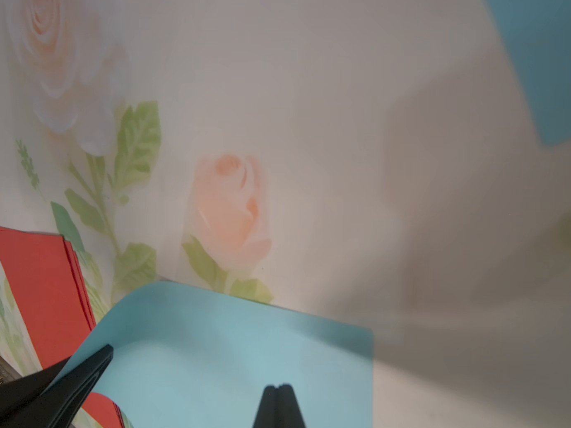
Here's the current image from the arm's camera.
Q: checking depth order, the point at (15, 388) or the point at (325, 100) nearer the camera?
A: point at (325, 100)
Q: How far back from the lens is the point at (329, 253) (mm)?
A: 99
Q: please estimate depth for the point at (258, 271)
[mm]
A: 119
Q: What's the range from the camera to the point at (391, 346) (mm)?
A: 94
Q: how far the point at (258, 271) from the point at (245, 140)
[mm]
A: 51
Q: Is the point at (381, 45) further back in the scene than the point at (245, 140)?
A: No
